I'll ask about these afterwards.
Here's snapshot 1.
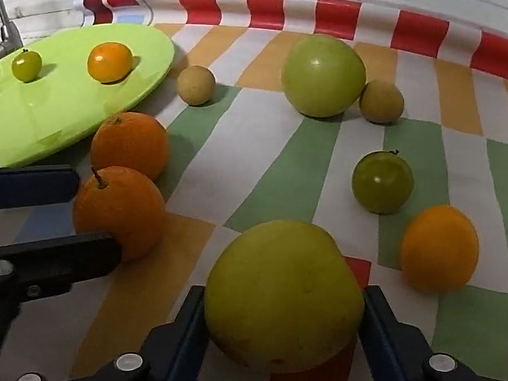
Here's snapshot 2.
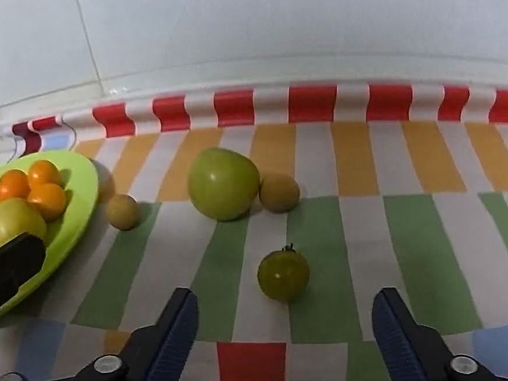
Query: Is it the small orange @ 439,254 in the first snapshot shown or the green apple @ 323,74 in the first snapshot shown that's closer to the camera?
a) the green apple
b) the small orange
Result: b)
